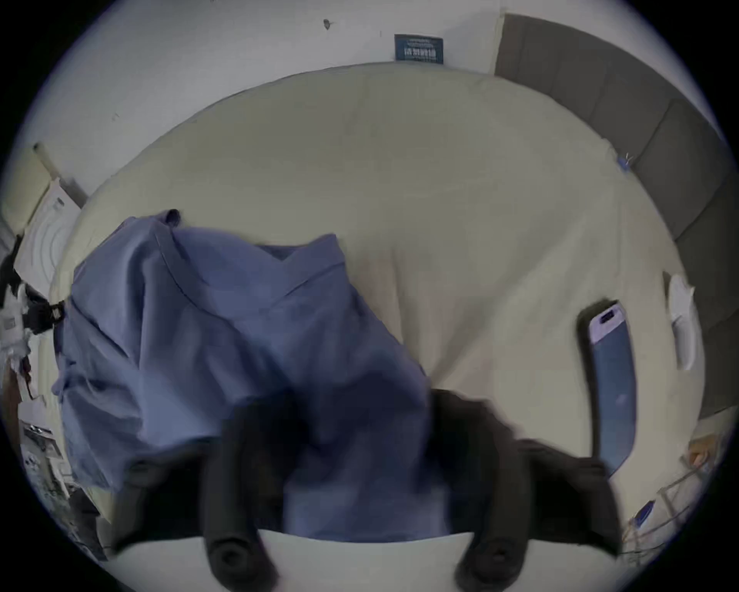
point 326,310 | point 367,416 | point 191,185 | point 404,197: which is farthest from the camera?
point 191,185

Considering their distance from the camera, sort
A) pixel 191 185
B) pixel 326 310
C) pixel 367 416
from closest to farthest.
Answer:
pixel 367 416, pixel 326 310, pixel 191 185

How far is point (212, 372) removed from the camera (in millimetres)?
94

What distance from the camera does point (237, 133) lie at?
0.218m

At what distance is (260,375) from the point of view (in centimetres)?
9.9

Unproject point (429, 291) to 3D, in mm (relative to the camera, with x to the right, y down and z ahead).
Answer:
(33, -3, 118)

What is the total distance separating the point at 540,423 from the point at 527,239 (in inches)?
4.86

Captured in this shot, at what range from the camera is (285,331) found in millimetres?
102

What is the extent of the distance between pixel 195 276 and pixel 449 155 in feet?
0.727

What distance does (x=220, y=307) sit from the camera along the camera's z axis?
108 millimetres

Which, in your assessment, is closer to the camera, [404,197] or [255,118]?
[404,197]

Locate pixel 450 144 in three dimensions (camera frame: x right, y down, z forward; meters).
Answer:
(0.078, -0.146, 0.168)

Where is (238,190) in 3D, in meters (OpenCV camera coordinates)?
(-0.117, -0.094, 0.157)

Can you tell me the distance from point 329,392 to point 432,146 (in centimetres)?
21.1

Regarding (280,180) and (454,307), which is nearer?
(454,307)

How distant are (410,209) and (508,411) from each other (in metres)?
0.138

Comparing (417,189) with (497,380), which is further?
(417,189)

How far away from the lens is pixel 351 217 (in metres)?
0.138

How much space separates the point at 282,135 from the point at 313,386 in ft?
0.837

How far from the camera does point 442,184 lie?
147 millimetres

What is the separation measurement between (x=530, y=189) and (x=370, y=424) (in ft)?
0.707

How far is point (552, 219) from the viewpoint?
0.436 feet

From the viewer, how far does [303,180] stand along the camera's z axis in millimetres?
154
